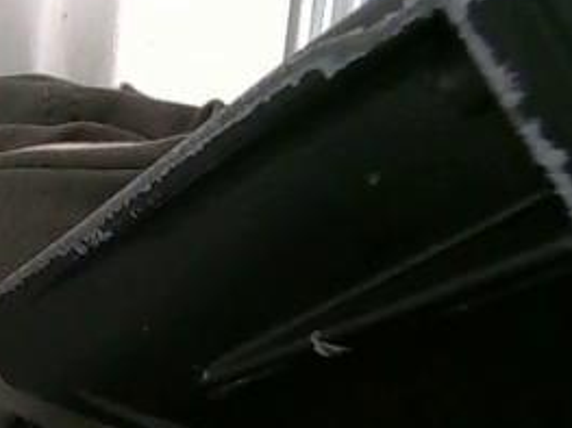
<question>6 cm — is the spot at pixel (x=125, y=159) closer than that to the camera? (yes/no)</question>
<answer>no</answer>
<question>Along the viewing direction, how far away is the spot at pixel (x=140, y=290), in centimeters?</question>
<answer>The depth is 9.2 cm.</answer>
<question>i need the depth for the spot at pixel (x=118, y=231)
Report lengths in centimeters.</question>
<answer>That's 8.9 cm.</answer>
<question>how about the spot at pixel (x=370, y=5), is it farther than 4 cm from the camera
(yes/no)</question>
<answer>yes</answer>
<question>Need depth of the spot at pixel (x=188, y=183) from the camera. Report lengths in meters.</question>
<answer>0.084 m, roughly.</answer>
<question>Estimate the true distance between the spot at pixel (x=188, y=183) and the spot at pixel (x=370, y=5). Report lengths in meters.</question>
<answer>The distance is about 0.024 m.</answer>
